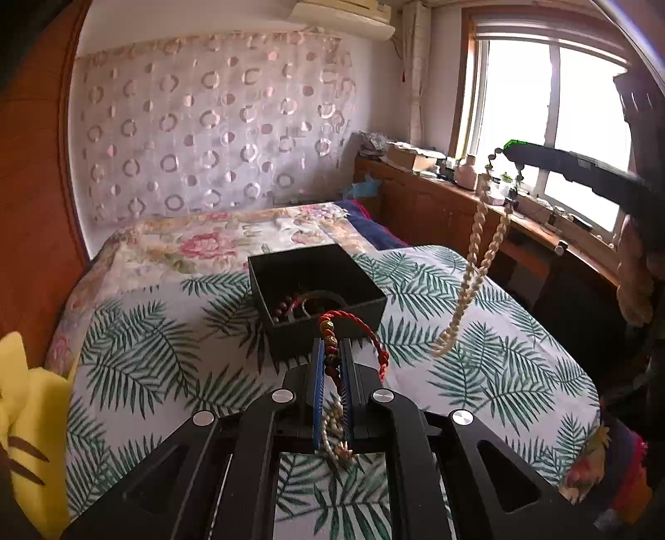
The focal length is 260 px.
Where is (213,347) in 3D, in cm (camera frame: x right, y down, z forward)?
(-13.3, 7.3, 25.8)

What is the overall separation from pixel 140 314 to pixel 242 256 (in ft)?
2.299

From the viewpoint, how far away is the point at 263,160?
6.008 ft

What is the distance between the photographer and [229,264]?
893 mm

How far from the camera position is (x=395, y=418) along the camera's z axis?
67mm

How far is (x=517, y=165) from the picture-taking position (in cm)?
12.2

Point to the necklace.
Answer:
[474,242]

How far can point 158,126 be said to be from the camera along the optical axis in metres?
1.277

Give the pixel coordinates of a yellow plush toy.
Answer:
(25,411)

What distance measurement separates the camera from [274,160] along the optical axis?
6.121 ft

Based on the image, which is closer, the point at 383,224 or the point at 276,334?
the point at 276,334

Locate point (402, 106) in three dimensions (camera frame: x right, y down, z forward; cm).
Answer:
(62.6, -157.8, 182.9)

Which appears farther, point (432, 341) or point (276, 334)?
point (432, 341)

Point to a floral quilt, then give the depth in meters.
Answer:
[216, 237], 1.092 meters

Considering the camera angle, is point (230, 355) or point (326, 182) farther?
point (326, 182)

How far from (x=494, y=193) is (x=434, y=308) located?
4.451 ft

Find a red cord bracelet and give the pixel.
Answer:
[366,332]

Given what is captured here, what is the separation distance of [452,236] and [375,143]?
3.627 feet

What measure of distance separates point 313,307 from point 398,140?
222.6 centimetres

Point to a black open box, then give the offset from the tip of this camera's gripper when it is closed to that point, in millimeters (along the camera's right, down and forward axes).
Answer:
[316, 299], offset (-19, -14, 183)

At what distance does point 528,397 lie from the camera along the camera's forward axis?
0.223m

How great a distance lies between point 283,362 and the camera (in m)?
0.257
